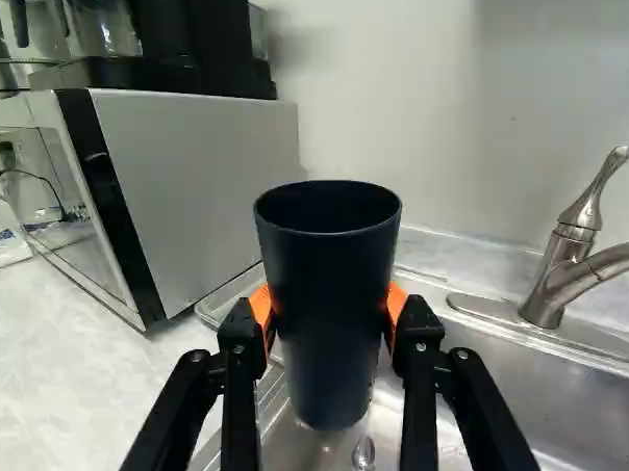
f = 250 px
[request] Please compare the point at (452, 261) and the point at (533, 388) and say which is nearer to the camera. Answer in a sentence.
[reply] Looking at the point at (452, 261) and the point at (533, 388), what sits nearer the lens is the point at (533, 388).
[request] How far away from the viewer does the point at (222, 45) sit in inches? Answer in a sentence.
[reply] The photo places the point at (222, 45) at a depth of 15.0 inches.
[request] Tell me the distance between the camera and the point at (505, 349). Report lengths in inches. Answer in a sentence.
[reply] The point at (505, 349) lies at roughly 14.6 inches from the camera.
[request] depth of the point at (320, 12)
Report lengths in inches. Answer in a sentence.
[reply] By my estimate, the point at (320, 12) is 19.2 inches from the camera.
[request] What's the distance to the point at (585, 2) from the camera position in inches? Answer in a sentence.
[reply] Measured from the camera, the point at (585, 2) is 11.8 inches away.
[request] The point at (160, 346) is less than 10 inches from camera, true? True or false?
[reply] False
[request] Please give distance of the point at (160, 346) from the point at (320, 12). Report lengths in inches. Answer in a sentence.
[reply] A straight line from the point at (160, 346) to the point at (320, 12) would be 25.6 inches long.
